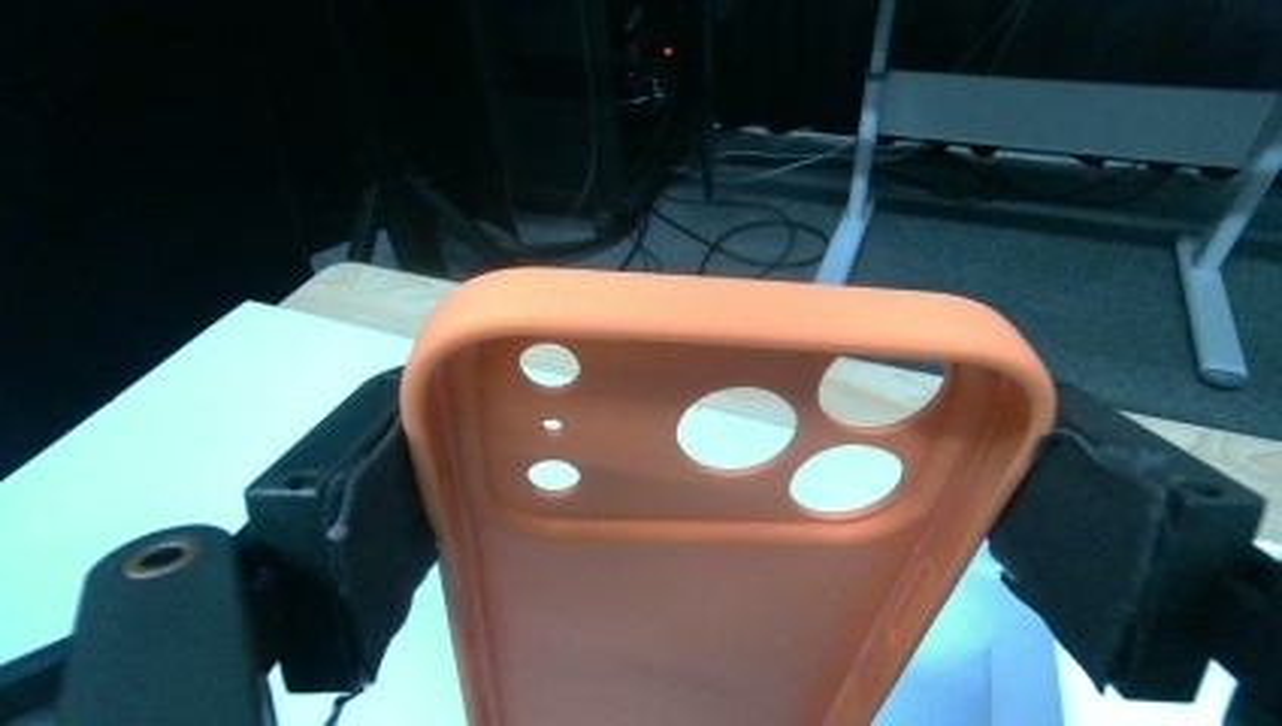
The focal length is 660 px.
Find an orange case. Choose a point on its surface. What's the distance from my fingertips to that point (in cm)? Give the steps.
Where the fingertips would meet: at (691, 399), depth ≈ 11.2 cm
Orange case: at (669, 600), depth ≈ 9.9 cm
Ahead = object depth - fingertip depth = 9.9 - 11.2 = -1.3 cm
Right of the fingertips ≈ -0.4 cm
Down from the fingertips ≈ 2.9 cm
Distance = sqrt(ahead^2 + right^2 + down^2) = sqrt((-1.3)^2 + (-0.4)^2 + 2.9^2) = 3.2 cm
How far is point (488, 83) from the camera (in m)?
1.350
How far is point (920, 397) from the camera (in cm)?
43.6
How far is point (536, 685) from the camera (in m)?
0.119
